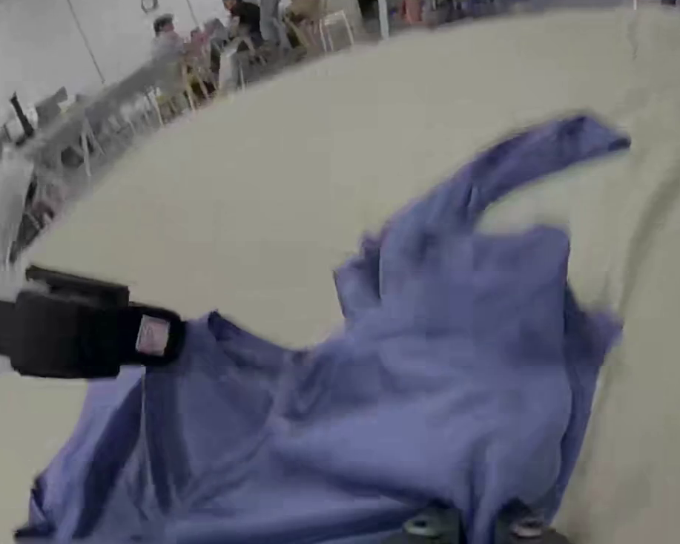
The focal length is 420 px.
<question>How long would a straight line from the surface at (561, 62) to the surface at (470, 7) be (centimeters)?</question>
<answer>Looks like 397.2 centimeters.</answer>
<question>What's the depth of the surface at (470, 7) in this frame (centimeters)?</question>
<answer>Close to 365.7 centimeters.</answer>
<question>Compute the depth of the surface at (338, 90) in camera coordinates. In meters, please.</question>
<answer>Estimated at 0.821 meters.</answer>
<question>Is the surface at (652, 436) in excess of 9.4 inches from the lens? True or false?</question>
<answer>False.</answer>
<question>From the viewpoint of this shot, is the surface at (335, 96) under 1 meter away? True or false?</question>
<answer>True.</answer>
